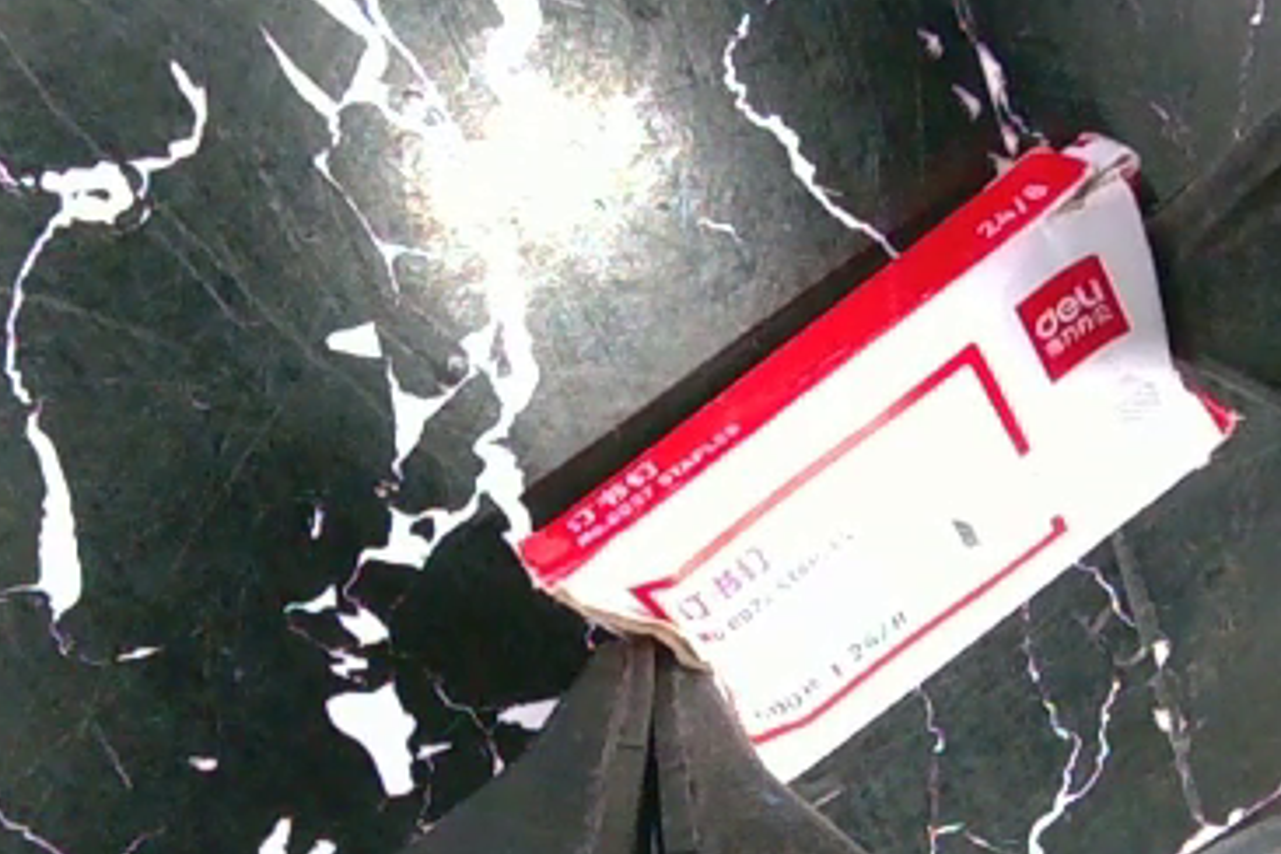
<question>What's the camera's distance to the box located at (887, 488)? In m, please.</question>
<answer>0.137 metres</answer>
